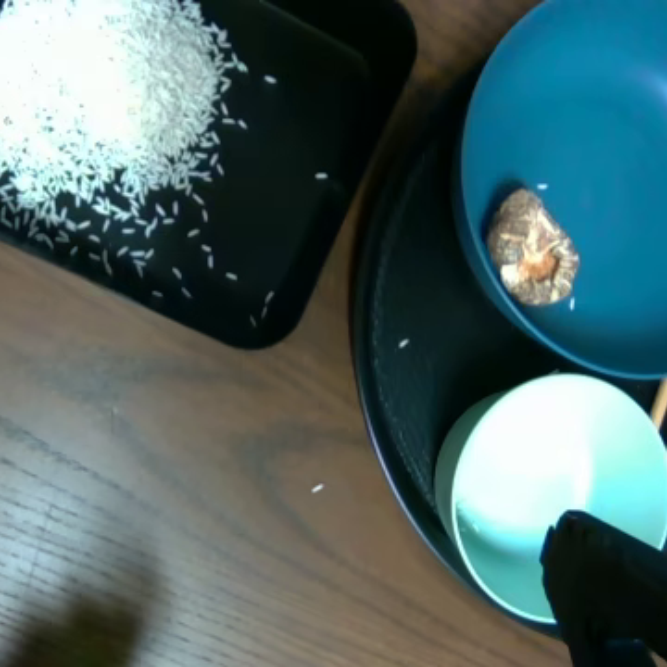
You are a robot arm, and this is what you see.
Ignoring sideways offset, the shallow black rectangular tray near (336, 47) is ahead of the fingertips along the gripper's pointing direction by 28.8 centimetres.
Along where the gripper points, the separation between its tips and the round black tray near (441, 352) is 22.0 centimetres.
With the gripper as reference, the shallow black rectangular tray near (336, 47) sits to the right.
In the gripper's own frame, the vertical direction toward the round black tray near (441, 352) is down.
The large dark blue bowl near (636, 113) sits 34.5 centimetres from the camera.
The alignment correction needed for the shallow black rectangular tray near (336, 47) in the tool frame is 3.9 centimetres right and 6.9 centimetres up.
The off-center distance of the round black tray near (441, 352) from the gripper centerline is 9.7 centimetres right.
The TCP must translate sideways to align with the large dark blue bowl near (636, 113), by 21.5 centimetres right.
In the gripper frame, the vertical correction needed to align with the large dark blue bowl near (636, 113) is 3.5 centimetres up.
